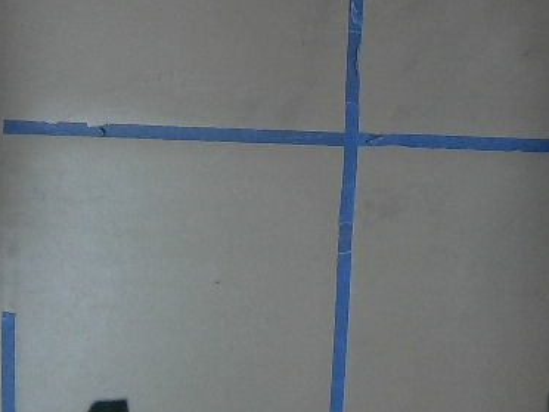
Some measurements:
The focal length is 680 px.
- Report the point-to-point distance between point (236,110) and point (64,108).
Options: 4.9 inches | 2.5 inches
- 4.9 inches
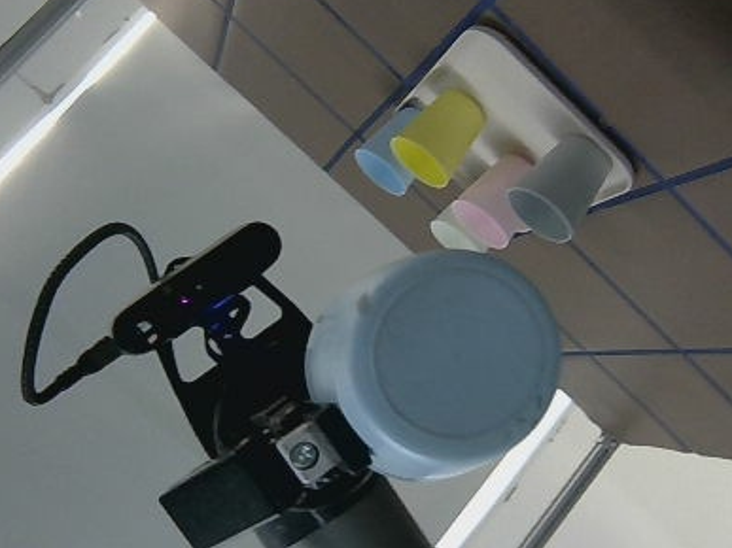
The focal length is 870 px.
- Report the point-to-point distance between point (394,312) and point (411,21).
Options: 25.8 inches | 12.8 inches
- 25.8 inches
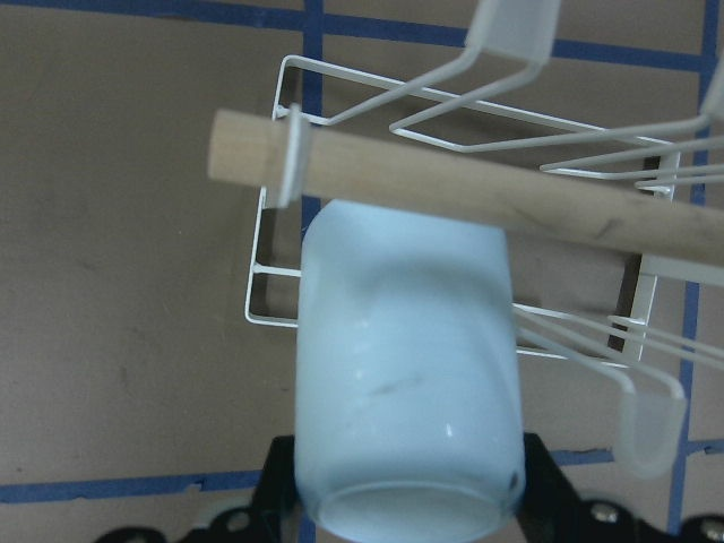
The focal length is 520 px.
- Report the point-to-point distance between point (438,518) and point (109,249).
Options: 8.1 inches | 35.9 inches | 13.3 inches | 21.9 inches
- 8.1 inches
